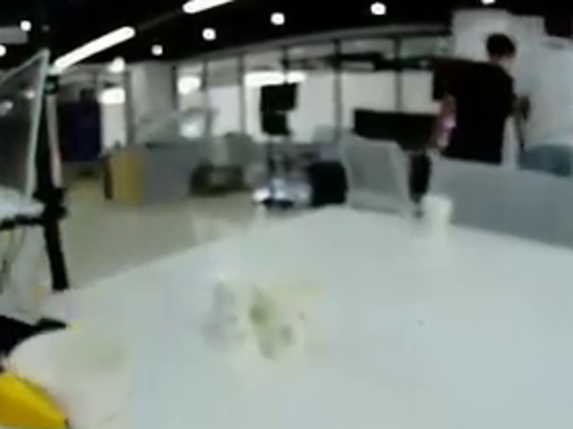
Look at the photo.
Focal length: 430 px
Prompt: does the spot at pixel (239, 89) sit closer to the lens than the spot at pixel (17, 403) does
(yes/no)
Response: No.

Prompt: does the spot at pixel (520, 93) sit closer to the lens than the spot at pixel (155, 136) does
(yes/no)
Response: Yes.

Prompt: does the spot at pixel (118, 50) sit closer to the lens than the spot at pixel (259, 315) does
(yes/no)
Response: No.

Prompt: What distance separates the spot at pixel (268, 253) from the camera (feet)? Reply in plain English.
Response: From where the picture was taken, the spot at pixel (268, 253) is about 2.8 feet away.

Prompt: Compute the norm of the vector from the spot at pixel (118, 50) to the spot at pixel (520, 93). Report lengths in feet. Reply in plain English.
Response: The 3D distance between the spot at pixel (118, 50) and the spot at pixel (520, 93) comes to 18.4 feet.

